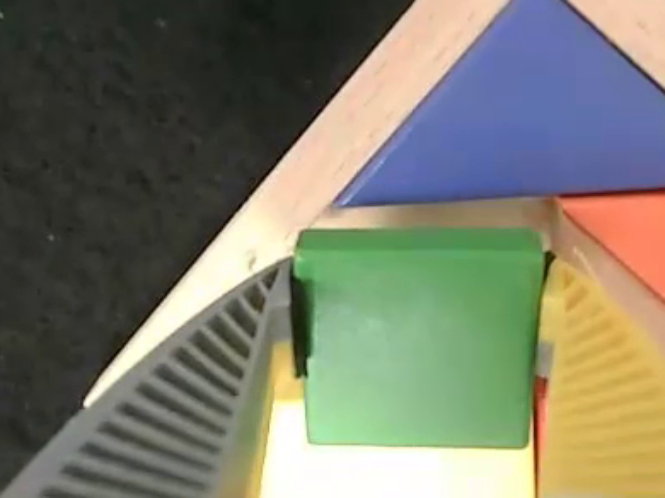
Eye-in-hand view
The green square is the target; the vertical direction the blue triangle needs to travel in the image is down.
The blue triangle, when compared with the green square in the photo, sits on the right.
